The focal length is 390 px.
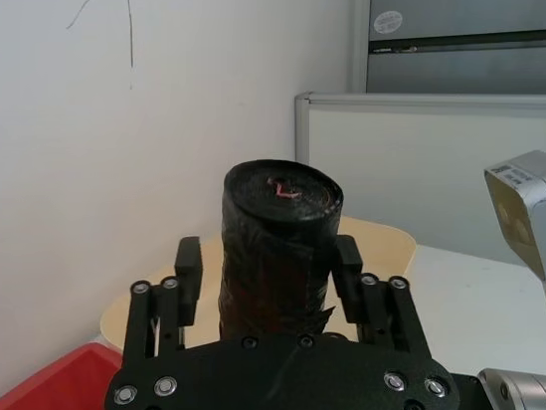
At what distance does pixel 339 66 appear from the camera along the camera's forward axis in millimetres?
893

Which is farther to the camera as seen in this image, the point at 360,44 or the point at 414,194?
the point at 360,44

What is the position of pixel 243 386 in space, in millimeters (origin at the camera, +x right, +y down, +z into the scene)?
(-7, 45, 95)

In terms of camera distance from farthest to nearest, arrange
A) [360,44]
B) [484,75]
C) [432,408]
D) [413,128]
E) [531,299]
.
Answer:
[360,44], [484,75], [413,128], [531,299], [432,408]

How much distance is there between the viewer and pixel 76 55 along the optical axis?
1.239 ft

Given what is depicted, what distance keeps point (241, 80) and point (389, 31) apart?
0.485 meters

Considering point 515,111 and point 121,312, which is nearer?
point 121,312

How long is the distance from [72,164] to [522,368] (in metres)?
0.512

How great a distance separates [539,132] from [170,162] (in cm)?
53.4

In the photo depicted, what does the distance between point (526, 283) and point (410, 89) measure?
53.8 cm

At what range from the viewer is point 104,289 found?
18.15 inches

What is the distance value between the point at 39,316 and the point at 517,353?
0.515m

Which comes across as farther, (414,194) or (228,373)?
(414,194)

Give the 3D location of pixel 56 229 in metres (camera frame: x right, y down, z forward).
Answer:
(-0.225, 0.025, 0.395)

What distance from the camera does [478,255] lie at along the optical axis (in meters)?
0.693

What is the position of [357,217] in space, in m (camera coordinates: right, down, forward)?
(0.168, 0.025, 0.790)

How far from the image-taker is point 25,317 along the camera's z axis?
38.3 cm

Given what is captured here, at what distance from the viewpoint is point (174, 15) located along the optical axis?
18.49 inches

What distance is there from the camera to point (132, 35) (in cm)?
42.7

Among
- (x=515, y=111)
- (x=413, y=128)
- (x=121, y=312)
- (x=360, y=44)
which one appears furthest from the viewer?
(x=360, y=44)

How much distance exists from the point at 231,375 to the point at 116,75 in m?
0.403

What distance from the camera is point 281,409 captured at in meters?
0.090

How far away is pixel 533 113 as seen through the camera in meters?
0.586
